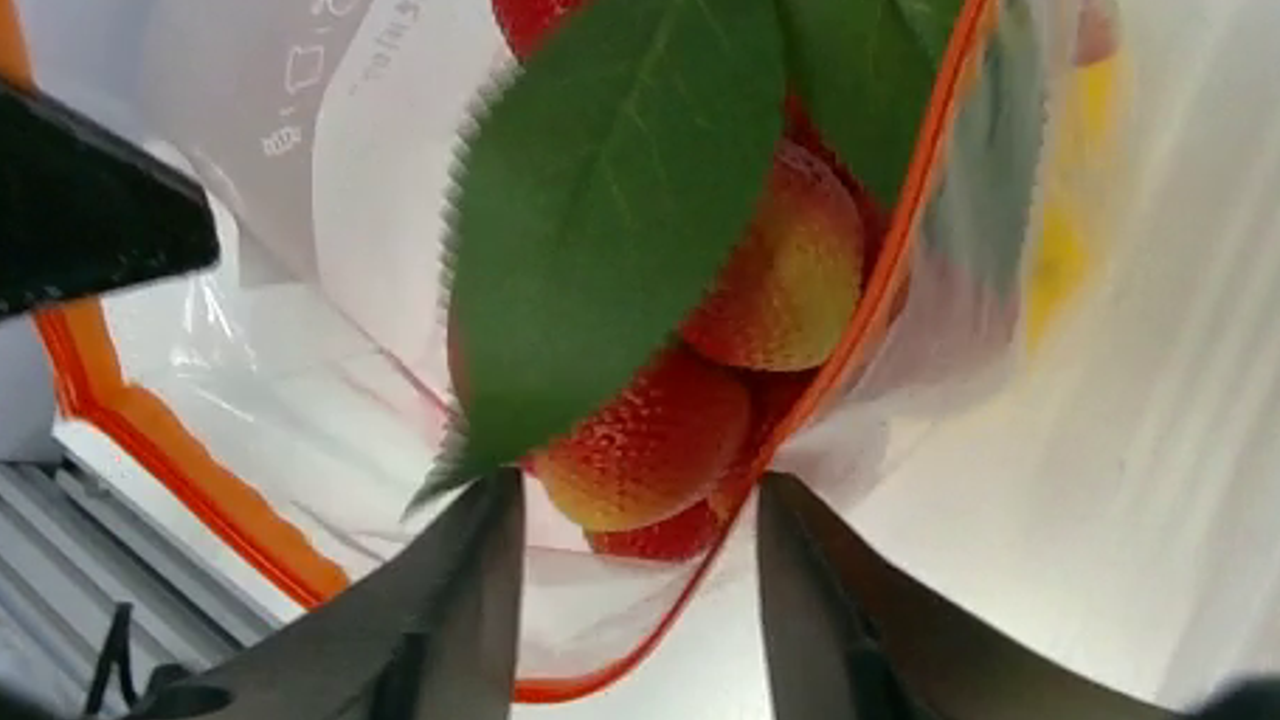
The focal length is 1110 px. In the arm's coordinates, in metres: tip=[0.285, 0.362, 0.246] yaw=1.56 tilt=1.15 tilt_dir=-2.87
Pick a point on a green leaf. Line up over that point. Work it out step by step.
Green leaf: pixel (617, 161)
Going straight down, the gripper lands at: (1042, 539)
Gap right in the picture ~ -0.006 m
Gap up in the picture ~ 0.050 m
Picture right, in the arm's axes = (cos(yaw), sin(yaw)) = (cos(1.56), sin(1.56)) = (0.011, 1.000)
Picture up, in the arm's axes = (-sin(yaw), cos(yaw)) = (-1.000, 0.011)
Move = gap right * picture right + gap up * picture up = -0.006 * (0.011, 1.000) + 0.050 * (-1.000, 0.011) = (-0.050, -0.005) m
Target = tip + move = (0.285, 0.362) + (-0.050, -0.005) = (0.235, 0.357) m
Distance to move = sqrt((-0.050)**2 + (-0.005)**2) = 0.050 m
Lined up already (within 0.02 m)? 0.050 >= 0.02, so no
